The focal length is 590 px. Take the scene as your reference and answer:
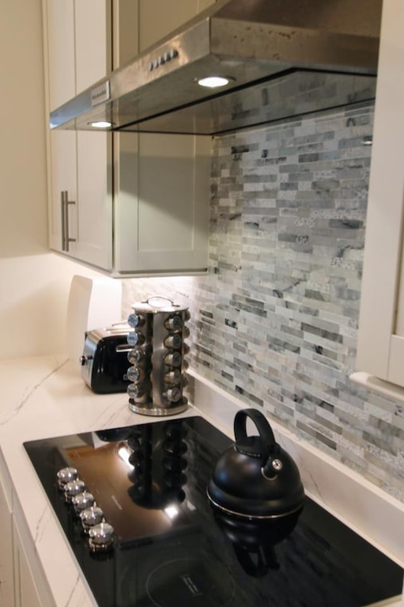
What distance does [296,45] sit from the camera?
79cm

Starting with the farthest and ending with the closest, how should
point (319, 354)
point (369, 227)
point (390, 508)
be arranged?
point (319, 354)
point (390, 508)
point (369, 227)

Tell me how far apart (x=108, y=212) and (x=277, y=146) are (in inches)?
19.7

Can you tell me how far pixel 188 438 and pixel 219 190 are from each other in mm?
730

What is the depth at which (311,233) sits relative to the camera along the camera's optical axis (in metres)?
1.37

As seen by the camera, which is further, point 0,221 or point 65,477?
point 0,221

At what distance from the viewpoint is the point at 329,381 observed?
4.40 ft

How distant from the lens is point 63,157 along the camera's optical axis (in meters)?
2.14

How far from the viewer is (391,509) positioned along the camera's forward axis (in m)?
1.15

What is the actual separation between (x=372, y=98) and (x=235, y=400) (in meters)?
0.94

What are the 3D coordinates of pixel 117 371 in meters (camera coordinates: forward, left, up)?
(2.06, 0.30, -0.24)

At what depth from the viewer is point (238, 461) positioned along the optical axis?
50.6 inches

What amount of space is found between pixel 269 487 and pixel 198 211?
0.86 metres

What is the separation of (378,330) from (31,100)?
6.68ft

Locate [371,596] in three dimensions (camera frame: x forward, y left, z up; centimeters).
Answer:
(103, -30, -51)

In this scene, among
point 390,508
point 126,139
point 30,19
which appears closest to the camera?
point 390,508

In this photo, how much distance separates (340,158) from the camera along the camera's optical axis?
1.27m

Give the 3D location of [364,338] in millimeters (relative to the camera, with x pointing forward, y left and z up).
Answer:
(754, -208, -44)

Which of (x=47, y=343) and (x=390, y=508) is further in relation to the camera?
(x=47, y=343)

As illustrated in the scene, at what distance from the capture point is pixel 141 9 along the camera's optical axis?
1518 mm

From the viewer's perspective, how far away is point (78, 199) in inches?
77.0

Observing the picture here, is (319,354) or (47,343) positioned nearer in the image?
(319,354)

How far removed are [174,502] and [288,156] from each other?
2.84 ft
